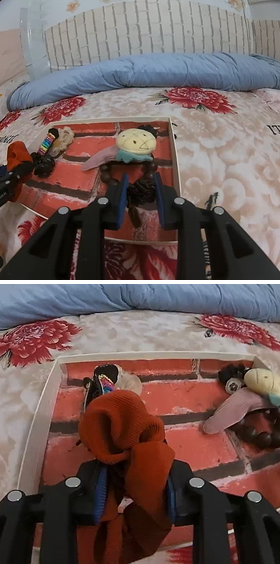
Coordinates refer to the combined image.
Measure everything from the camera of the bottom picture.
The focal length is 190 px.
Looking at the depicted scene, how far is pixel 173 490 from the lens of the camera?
79 millimetres

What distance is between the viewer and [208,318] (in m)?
0.515

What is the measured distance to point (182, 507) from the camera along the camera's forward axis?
70 millimetres

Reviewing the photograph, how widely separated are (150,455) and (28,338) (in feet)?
1.422

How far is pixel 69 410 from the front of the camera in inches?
8.67

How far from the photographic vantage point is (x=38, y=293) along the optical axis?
40.5 cm

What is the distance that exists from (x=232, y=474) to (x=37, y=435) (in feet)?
0.625

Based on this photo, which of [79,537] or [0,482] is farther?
[0,482]

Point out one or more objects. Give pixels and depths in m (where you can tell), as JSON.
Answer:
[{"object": "shallow white tray", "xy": [33, 424], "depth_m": 0.161}, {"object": "rust-orange fabric scrunchie", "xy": [121, 431], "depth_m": 0.095}, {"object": "rolled blue duvet", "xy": [134, 289], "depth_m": 0.454}, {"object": "wooden bead bracelet", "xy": [267, 436]}]

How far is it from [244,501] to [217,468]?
0.115m

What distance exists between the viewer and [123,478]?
3.81 inches

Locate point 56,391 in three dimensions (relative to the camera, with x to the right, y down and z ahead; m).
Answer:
(-0.108, -0.040, 0.232)

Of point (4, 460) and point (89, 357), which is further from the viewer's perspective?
point (89, 357)

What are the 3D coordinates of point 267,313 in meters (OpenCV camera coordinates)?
(0.492, -0.395, 0.531)

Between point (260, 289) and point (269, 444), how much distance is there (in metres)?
0.701

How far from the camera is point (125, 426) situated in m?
0.094

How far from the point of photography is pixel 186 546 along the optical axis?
0.127 metres

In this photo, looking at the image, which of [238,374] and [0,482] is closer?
[0,482]
